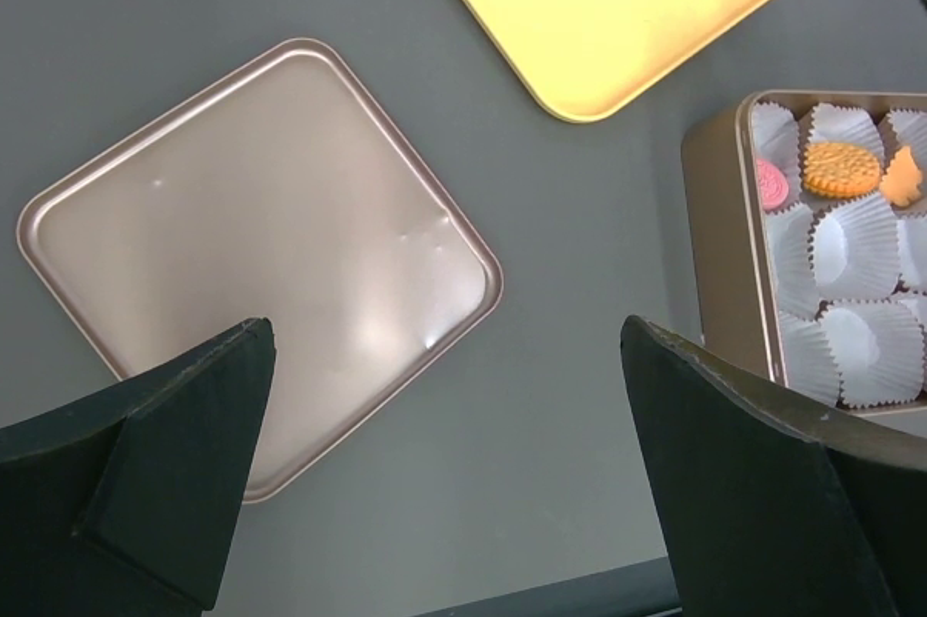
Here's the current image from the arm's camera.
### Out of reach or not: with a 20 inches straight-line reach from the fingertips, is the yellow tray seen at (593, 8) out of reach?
No

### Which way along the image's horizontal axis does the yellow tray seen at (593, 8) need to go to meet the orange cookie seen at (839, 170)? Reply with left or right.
Right

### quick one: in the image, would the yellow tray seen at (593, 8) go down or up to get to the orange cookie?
Down

